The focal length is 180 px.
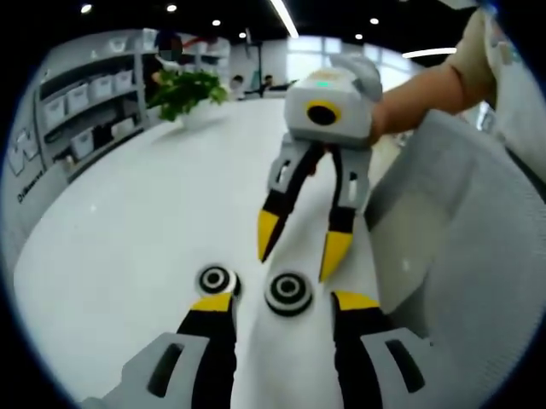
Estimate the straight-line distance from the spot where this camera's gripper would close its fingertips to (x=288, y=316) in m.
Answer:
0.048

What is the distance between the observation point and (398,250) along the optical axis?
20.0 cm

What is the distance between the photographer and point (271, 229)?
0.541 ft

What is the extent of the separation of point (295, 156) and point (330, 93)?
0.075 metres

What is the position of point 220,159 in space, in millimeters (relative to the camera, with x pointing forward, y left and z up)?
(401, 141, 117)

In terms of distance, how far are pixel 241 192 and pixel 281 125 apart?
451 mm

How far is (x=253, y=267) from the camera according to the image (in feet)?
0.611

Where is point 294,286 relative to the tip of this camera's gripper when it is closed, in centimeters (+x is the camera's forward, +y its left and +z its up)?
(3.5, -0.9, -1.0)

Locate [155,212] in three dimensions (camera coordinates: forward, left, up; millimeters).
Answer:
(255, 211, -6)

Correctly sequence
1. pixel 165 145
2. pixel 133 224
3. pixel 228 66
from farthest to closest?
pixel 228 66
pixel 165 145
pixel 133 224

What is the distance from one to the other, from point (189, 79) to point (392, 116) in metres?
0.723

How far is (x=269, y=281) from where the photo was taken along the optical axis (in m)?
0.155

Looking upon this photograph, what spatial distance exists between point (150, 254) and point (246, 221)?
14.2 cm

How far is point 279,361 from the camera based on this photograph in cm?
11.1

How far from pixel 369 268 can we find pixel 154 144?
0.815m

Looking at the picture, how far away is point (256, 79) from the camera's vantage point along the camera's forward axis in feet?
5.359

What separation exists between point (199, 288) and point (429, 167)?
0.306m

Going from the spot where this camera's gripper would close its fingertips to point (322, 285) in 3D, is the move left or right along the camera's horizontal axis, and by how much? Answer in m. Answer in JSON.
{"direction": "right", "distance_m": 0.039}

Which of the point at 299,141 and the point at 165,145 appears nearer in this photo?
the point at 299,141

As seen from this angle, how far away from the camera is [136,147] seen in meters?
0.602

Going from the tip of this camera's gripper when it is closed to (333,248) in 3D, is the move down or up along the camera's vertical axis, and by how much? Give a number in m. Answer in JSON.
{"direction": "up", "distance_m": 0.025}

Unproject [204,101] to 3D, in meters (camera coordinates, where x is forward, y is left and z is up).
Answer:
(0.630, 0.326, 0.461)

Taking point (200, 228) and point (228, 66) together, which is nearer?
point (200, 228)

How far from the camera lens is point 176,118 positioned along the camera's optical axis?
0.621 m

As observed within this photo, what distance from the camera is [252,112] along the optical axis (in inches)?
36.65

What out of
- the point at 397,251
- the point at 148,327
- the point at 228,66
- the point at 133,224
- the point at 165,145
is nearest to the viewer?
the point at 148,327

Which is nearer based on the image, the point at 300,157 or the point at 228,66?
the point at 300,157
